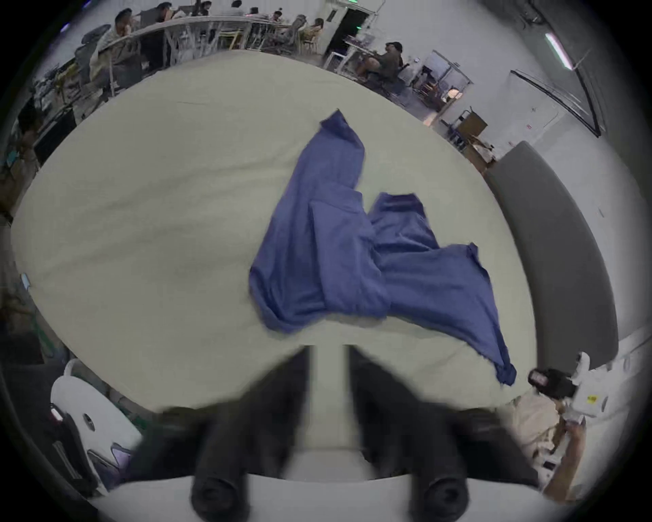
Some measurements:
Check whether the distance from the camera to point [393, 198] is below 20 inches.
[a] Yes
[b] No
a
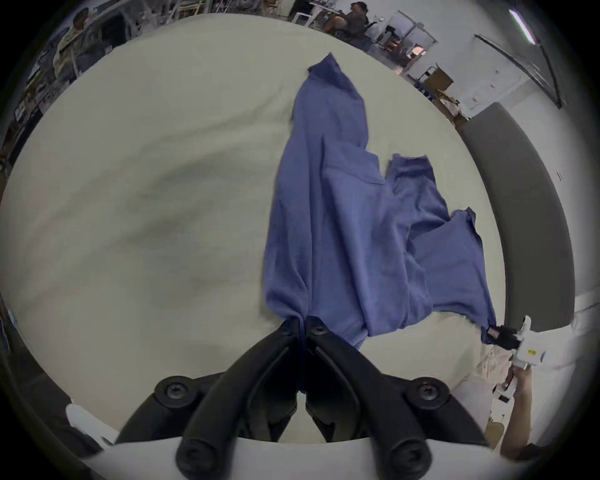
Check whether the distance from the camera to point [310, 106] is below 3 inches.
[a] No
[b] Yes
a
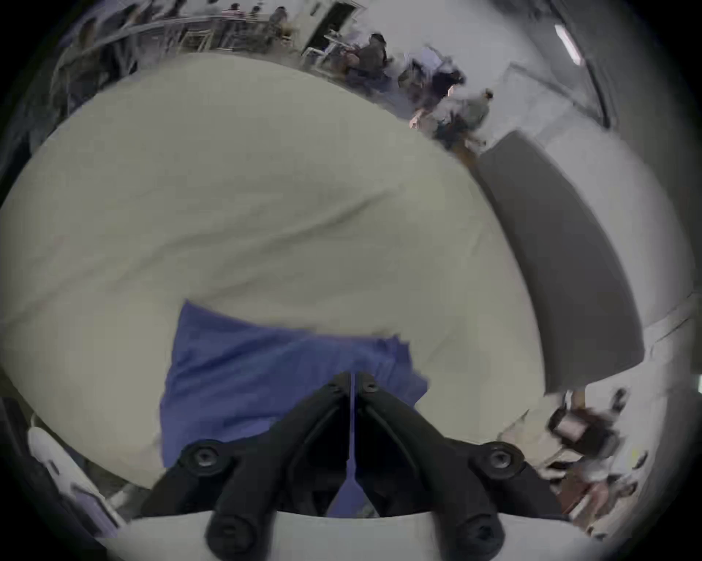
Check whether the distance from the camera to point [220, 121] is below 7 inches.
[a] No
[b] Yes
a
